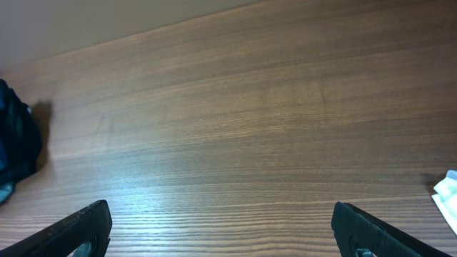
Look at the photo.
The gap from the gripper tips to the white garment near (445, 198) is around 34 centimeters.
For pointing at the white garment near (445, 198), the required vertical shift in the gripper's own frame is down.
